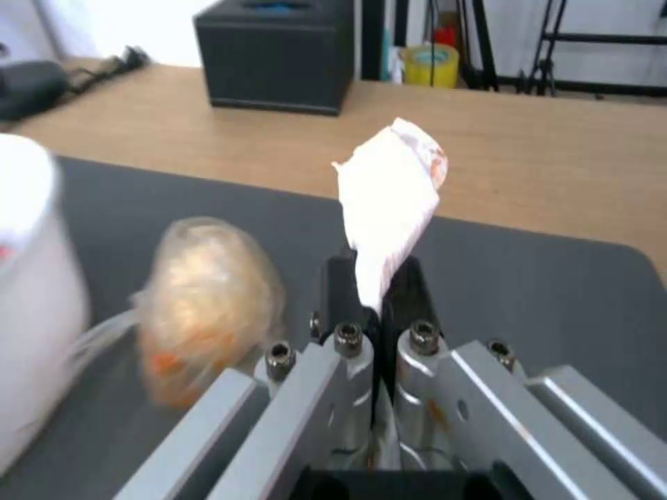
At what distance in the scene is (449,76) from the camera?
31.48 inches

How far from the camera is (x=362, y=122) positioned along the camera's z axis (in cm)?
46.3

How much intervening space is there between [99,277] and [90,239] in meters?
0.05

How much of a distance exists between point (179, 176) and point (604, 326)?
427mm

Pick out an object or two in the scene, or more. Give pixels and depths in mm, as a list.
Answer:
- dark grey mat (529, 277): 294 mm
- crumpled white tissue (388, 201): 123 mm

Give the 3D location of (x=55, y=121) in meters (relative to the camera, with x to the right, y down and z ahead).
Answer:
(-0.405, -0.140, 0.493)

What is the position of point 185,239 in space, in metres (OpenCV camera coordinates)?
(-0.100, -0.005, 0.229)

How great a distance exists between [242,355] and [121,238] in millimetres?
193

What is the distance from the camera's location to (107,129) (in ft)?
1.56

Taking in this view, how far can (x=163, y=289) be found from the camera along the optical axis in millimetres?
219

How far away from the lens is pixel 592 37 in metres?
2.25

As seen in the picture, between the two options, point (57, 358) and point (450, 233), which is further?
point (450, 233)

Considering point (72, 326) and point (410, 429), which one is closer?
point (410, 429)

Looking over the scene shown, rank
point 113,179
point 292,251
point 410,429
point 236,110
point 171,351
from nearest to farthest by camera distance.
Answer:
point 410,429 → point 171,351 → point 292,251 → point 113,179 → point 236,110

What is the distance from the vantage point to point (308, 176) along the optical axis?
0.39 m

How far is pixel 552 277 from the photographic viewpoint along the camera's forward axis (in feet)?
0.97

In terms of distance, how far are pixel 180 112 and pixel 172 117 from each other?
14 millimetres

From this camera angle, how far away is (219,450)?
66mm
